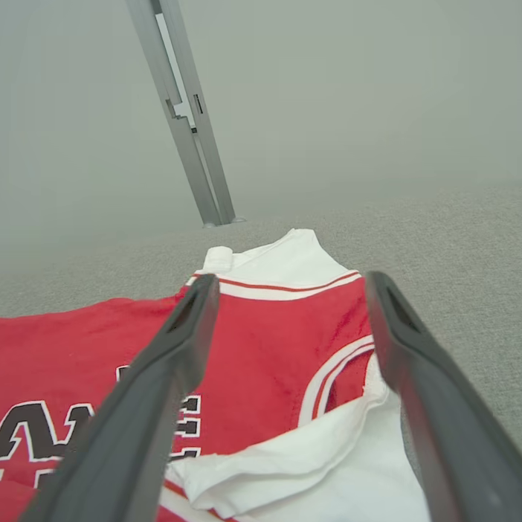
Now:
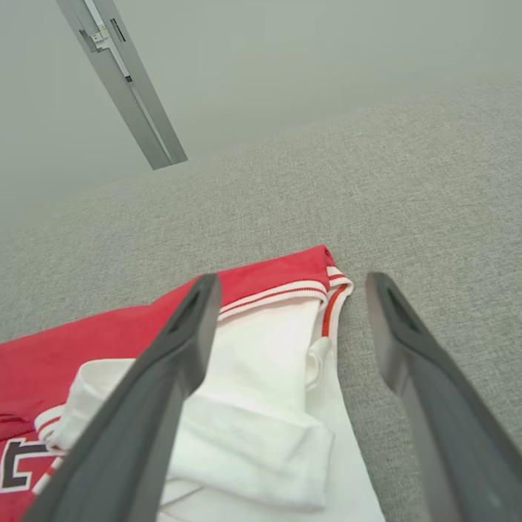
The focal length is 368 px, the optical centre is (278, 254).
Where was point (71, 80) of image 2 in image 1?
[148, 138]
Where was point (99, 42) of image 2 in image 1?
[179, 110]
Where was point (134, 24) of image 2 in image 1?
[211, 100]
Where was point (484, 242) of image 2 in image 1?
[520, 326]
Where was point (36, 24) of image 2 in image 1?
[129, 90]
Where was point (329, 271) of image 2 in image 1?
hidden
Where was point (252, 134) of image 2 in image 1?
[296, 202]
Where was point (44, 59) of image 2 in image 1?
[129, 119]
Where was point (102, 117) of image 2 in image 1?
[168, 171]
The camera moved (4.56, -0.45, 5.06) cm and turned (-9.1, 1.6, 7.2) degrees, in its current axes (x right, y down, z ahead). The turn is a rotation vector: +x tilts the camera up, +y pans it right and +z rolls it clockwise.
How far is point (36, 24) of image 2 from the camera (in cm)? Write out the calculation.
Match in image 1: (129, 90)
Lens distortion: too large to triangulate
Estimated depth ≈ 56.7 cm
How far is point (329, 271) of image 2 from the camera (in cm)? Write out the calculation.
Match in image 1: hidden, so can't triangulate
Estimated depth ≈ 21.6 cm
